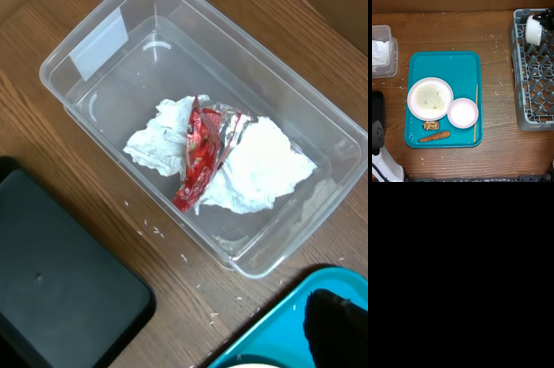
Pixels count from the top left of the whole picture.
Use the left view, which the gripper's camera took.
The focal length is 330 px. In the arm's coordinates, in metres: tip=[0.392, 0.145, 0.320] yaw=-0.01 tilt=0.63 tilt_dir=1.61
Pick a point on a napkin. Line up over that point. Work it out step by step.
Napkin: pixel (260, 169)
Where the gripper would land: (157, 257)
Offset right in the image ≈ 0.123 m
Offset up in the image ≈ 0.107 m
Image right, in the arm's axes = (cos(yaw), sin(yaw)) = (cos(-0.01), sin(-0.01)) = (1.000, -0.010)
Image up, in the arm's axes = (-sin(yaw), cos(yaw)) = (0.010, 1.000)
Move = offset right × image right + offset up × image up = 0.123 × (1.000, -0.010) + 0.107 × (0.010, 1.000) = (0.124, 0.106) m
Target = tip + move = (0.392, 0.145) + (0.124, 0.106) = (0.516, 0.251) m
Distance to move = √(0.124² + 0.106²) = 0.163 m
Lined up before moving (within 0.02 m)? 0.163 ≥ 0.02, so no
